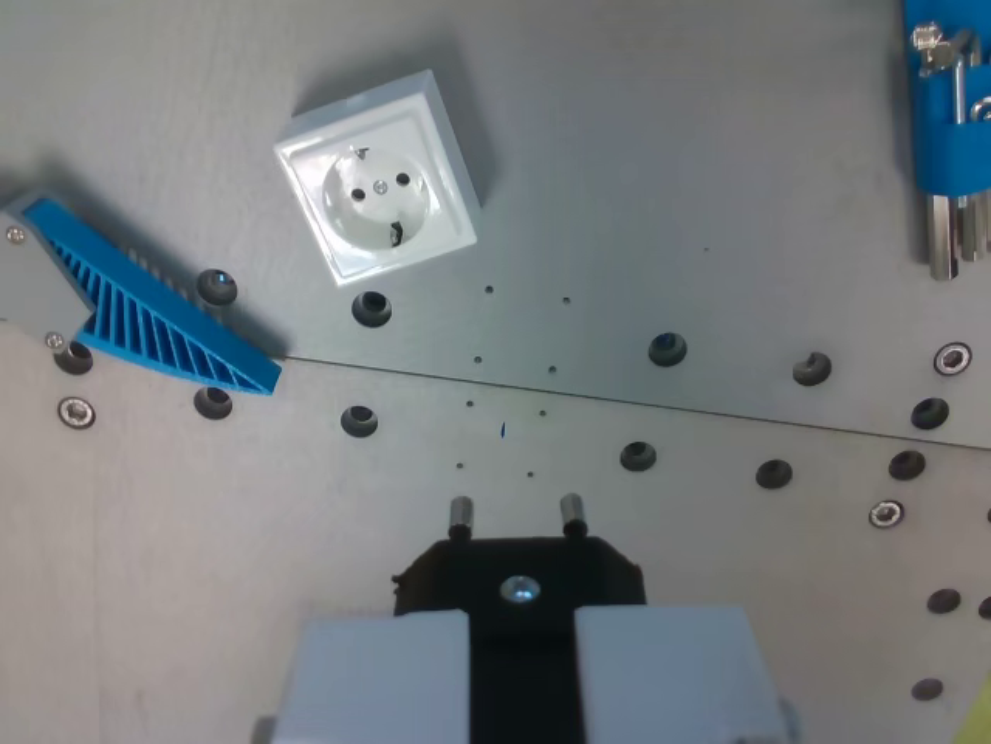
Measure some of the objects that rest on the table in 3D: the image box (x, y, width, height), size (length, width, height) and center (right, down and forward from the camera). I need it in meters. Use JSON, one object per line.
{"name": "white power socket", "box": [276, 70, 204, 215], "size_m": [0.062, 0.061, 0.051], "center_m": [-0.043, -0.080, 0.378]}

